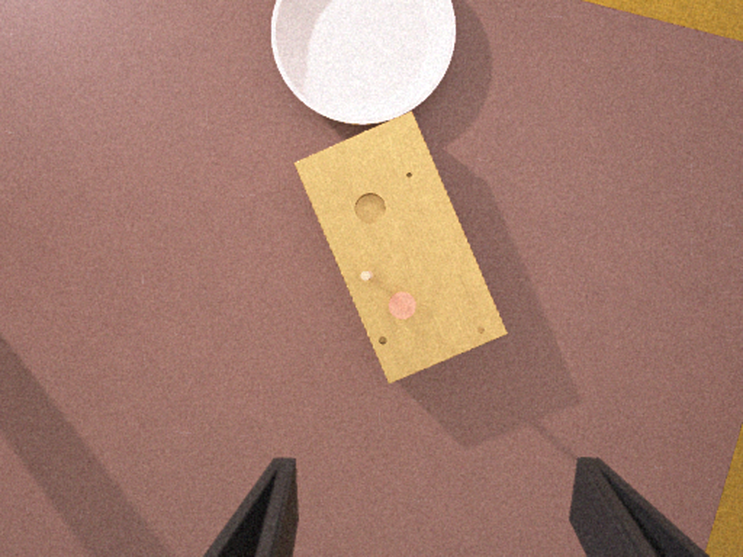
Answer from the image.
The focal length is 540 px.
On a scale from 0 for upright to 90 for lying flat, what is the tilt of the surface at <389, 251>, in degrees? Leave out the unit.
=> 90
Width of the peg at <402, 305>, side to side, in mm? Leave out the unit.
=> 19
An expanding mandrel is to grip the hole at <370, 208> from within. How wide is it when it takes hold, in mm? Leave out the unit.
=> 22
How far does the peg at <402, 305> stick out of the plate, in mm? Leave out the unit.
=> 8
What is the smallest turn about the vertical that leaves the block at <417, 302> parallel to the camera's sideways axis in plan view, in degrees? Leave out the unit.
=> 67
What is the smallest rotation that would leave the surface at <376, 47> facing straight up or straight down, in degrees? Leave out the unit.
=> 0
